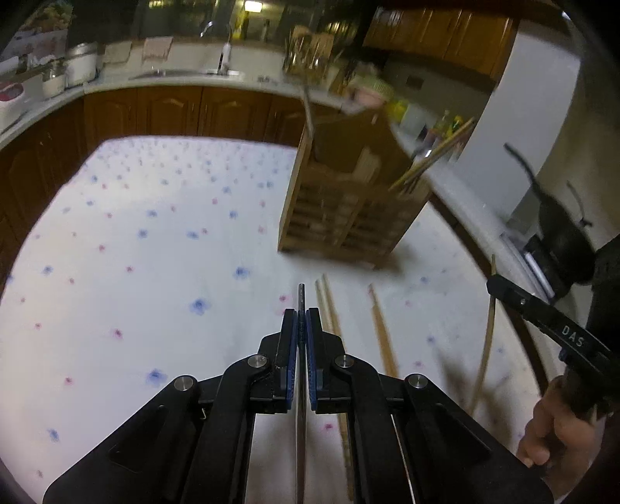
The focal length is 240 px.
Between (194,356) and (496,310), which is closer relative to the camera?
(194,356)

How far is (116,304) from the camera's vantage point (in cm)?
17.4

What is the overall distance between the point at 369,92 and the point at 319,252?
150.8cm

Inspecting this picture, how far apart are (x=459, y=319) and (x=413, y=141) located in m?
0.883

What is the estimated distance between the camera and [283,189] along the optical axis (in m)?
0.381

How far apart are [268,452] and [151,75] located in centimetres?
150.7

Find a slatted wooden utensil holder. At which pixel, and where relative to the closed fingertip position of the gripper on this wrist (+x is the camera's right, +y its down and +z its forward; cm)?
[349, 217], offset (5.4, -7.4, 11.9)

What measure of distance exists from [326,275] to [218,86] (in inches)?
43.00

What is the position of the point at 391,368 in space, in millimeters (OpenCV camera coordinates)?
(96, 117, 213)

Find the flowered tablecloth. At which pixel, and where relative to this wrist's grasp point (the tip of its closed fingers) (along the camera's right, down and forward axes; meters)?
(155,252), offset (-0.156, -0.037, 0.098)

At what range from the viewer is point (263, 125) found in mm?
1089

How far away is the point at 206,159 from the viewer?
38.9cm

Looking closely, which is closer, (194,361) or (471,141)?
(194,361)

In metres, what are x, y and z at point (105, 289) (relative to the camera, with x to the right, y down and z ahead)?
(-0.192, 0.034, 0.179)

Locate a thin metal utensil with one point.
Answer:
(300, 295)

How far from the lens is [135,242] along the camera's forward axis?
0.228 meters

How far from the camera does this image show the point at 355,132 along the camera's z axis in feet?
0.779

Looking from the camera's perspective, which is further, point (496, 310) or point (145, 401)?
point (496, 310)

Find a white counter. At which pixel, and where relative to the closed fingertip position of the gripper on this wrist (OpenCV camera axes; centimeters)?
[174,83], offset (-58.1, -83.8, 66.8)

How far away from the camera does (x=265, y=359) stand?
0.248 feet

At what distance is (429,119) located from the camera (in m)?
1.096
